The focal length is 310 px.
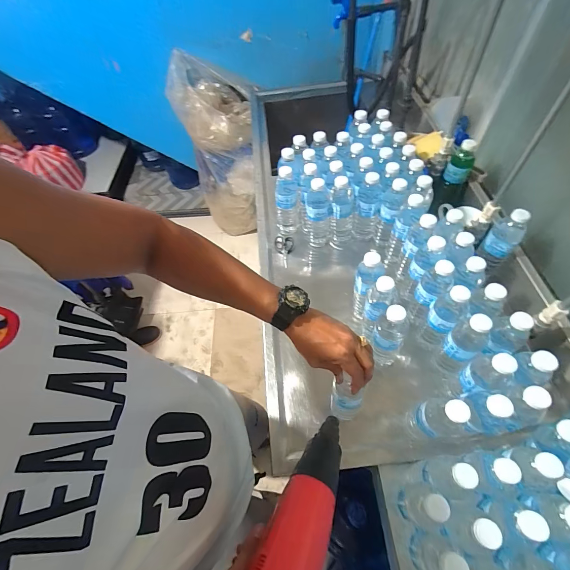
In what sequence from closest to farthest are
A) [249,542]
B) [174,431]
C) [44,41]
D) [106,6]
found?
[174,431] → [249,542] → [106,6] → [44,41]

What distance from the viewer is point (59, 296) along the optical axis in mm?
248

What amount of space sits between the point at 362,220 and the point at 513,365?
0.49 m

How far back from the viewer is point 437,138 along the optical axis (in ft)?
3.04

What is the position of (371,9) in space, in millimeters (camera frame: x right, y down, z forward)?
(255, -814, 920)

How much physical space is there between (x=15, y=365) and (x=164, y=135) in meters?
1.69

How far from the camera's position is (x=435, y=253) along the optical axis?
2.112 ft

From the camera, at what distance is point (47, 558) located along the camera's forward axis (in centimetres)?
20.9

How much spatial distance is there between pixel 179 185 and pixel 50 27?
3.483 feet

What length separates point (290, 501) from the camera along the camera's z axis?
388mm

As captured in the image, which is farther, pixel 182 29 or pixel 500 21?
pixel 182 29

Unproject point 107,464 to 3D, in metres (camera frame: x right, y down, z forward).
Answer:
(-0.149, 0.150, 0.261)

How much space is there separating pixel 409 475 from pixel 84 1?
1.89 m

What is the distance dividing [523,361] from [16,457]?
637 mm

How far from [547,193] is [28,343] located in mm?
1027

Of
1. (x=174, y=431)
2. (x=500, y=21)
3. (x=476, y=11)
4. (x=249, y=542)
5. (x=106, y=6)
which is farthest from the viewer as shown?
(x=106, y=6)

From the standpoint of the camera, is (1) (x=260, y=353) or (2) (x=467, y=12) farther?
(1) (x=260, y=353)

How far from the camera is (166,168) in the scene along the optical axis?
2297 mm

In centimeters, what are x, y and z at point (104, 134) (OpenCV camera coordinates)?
(-134.3, -112.4, 232.0)

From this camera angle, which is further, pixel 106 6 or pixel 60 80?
pixel 60 80

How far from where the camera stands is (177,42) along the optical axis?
1.33m

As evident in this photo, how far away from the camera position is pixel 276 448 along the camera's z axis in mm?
622

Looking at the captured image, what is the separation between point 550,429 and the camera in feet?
1.56
